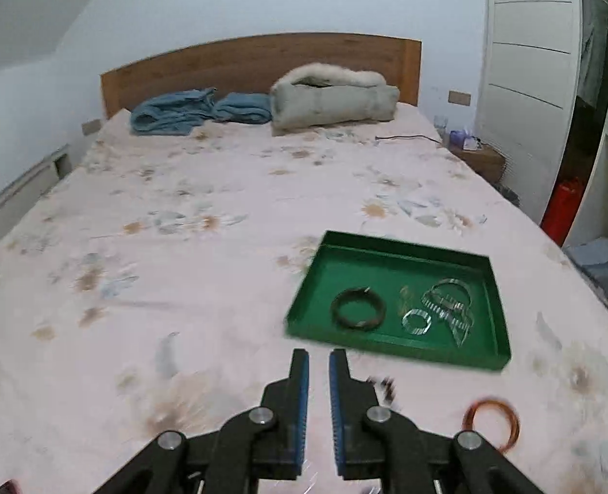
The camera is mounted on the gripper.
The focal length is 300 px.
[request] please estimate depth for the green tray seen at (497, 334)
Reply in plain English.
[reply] Looks like 34.5cm.
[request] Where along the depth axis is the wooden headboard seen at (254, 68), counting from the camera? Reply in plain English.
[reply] Approximately 139.6cm.
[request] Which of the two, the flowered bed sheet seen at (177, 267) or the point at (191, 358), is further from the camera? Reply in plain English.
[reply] The flowered bed sheet seen at (177, 267) is the more distant one.
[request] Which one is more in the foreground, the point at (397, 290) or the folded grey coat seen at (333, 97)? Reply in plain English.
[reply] I'd say the point at (397, 290).
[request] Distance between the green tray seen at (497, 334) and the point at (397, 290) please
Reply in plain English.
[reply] About 17.0cm, straight-line.
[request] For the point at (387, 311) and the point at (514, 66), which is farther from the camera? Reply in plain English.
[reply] Farther: the point at (514, 66)
